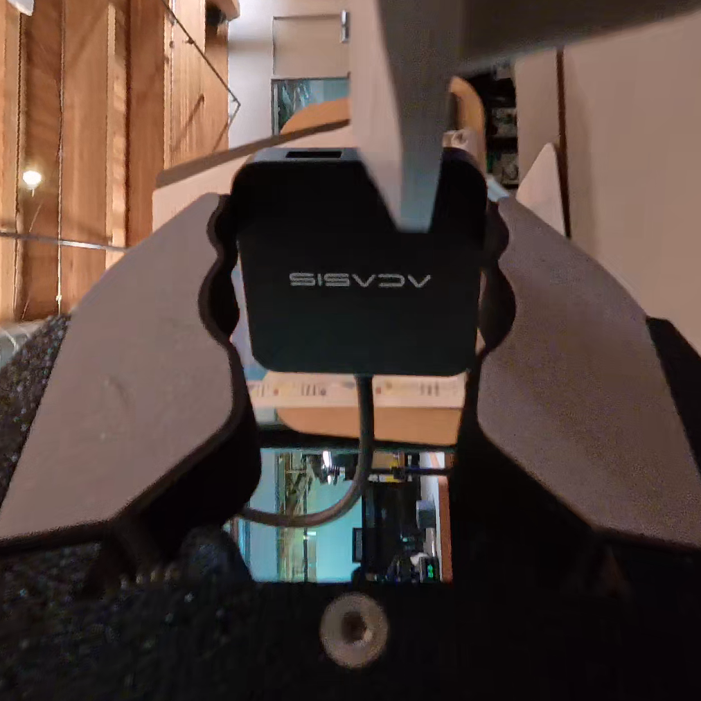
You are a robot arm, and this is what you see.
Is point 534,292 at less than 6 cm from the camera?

No

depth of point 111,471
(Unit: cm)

7.0 cm

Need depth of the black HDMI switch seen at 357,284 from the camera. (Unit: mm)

139 mm

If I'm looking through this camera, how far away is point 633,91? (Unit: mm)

354 mm

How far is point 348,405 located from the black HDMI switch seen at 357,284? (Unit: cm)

41.7 cm

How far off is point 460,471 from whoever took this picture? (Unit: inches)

3.3 in

